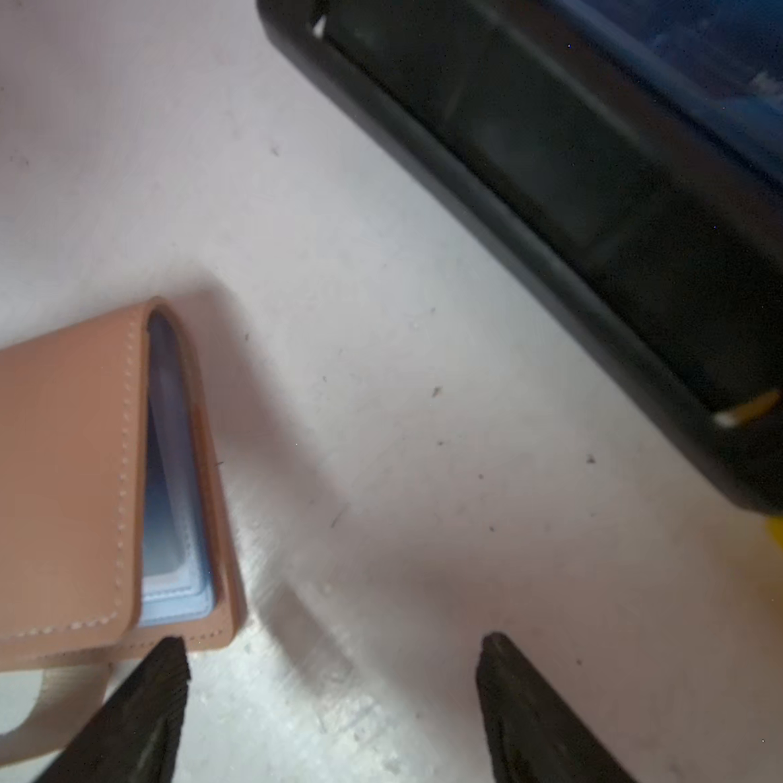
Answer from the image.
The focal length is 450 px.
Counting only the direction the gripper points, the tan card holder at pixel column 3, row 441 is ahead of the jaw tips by 25 millimeters.
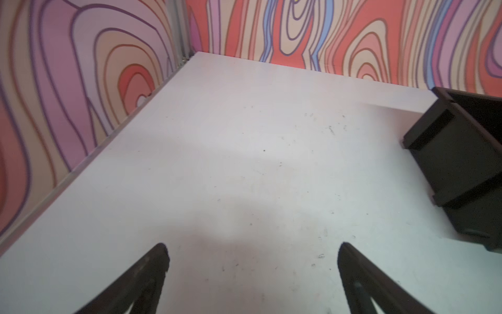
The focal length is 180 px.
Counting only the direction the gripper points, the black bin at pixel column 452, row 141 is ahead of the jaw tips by 129 millimeters.
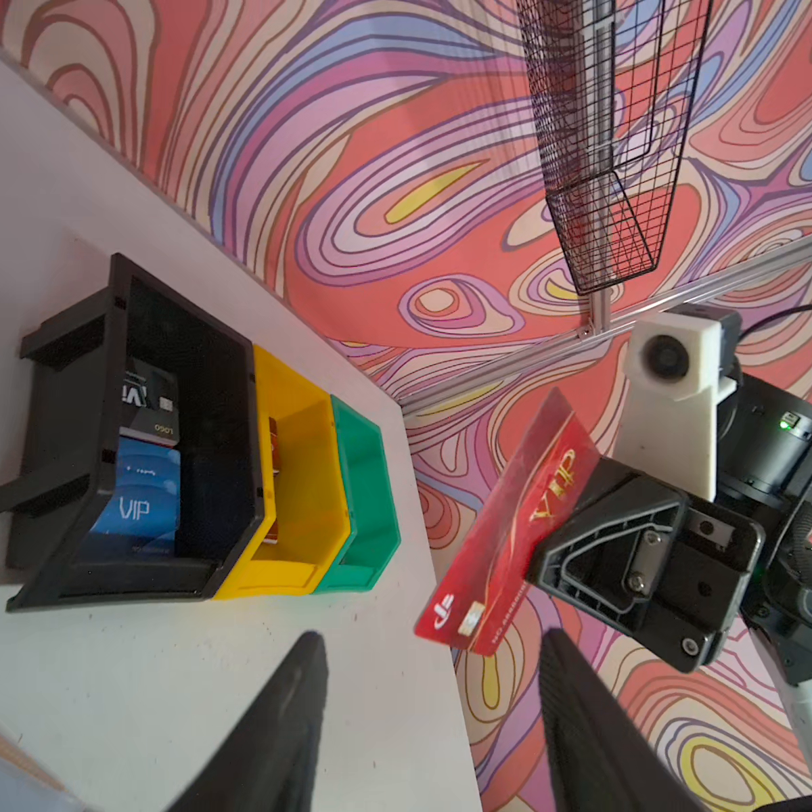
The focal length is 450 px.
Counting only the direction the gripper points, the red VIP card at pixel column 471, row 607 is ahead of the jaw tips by 44 millimeters.
